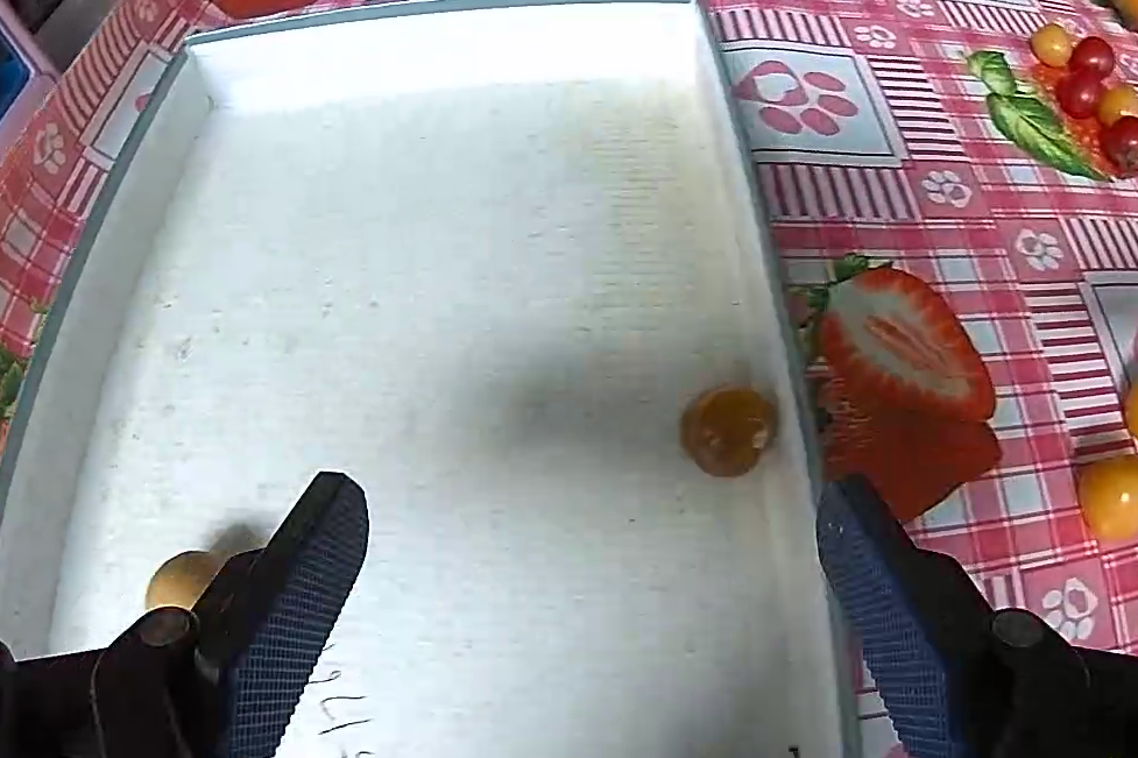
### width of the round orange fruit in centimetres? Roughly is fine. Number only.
2

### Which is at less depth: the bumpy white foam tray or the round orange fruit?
round orange fruit

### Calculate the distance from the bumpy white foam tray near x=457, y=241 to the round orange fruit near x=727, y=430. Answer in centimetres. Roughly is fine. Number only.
11

